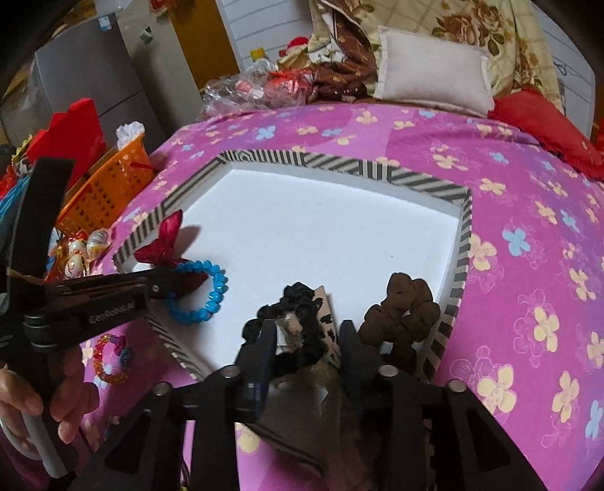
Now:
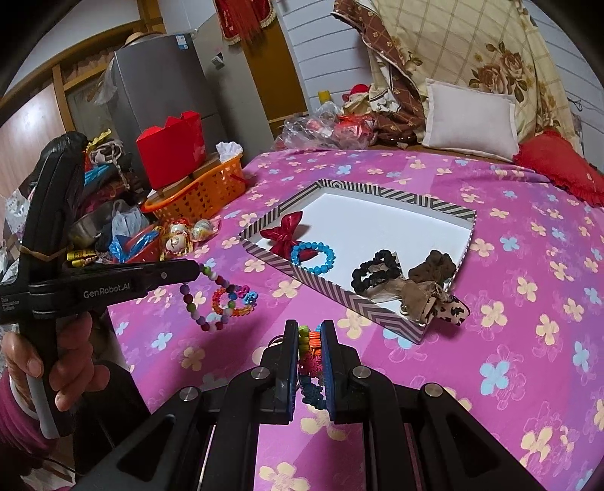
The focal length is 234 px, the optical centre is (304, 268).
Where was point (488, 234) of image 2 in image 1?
[484, 225]
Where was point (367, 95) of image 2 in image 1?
[306, 47]
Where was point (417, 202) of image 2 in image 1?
[365, 173]
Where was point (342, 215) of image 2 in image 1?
[247, 203]
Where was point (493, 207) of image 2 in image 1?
[482, 177]
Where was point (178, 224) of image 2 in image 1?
[75, 241]
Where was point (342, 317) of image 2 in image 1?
hidden
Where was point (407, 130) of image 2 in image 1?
[355, 81]
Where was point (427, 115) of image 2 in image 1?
[379, 65]
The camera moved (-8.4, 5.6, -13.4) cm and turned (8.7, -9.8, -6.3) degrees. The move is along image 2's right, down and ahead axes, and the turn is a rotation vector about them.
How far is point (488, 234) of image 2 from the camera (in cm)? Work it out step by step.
Match in image 1: (484, 225)
Lens distortion: too large to triangulate
Depth ≈ 28.0 cm
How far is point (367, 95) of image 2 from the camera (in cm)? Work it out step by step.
Match in image 1: (306, 47)
Lens distortion: too large to triangulate
Depth ≈ 81.7 cm
